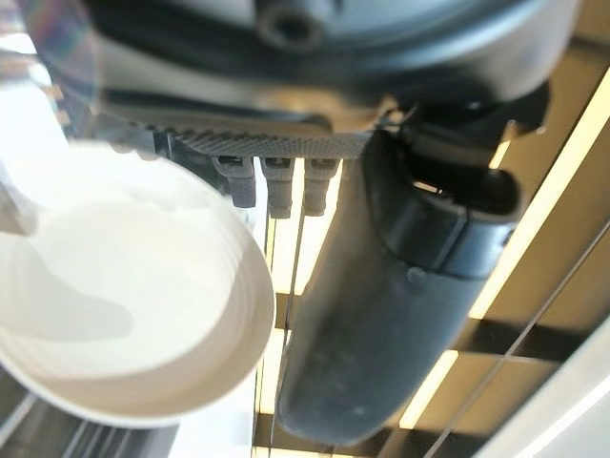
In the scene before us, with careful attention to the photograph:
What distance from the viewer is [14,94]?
0.168 metres

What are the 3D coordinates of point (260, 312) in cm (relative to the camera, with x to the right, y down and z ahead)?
(-4.8, 5.9, 24.9)

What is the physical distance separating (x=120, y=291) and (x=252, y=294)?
97mm

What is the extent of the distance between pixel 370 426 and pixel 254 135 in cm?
7.8

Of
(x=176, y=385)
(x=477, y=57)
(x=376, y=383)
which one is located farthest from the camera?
(x=176, y=385)

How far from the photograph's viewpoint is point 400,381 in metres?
0.064

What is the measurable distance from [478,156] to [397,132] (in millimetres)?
15

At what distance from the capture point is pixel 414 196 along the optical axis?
4.8 cm

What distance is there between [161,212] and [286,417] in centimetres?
22.7

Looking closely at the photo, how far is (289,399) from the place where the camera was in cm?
7.6

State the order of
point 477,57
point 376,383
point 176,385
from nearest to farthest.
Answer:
1. point 477,57
2. point 376,383
3. point 176,385

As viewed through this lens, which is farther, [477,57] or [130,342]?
[130,342]

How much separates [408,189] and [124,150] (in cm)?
26.2

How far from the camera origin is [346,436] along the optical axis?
0.076 metres

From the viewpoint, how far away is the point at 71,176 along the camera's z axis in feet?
0.692

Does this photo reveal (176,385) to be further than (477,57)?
Yes

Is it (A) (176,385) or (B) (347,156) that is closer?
(B) (347,156)

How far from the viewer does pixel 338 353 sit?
0.208 ft

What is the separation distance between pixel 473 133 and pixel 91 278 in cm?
24.5

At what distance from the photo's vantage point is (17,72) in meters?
0.167

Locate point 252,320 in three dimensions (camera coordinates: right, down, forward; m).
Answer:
(-0.055, 0.065, 0.246)

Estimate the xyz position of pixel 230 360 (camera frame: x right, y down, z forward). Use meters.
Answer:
(-0.067, 0.090, 0.224)

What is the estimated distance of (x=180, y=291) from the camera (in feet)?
0.780
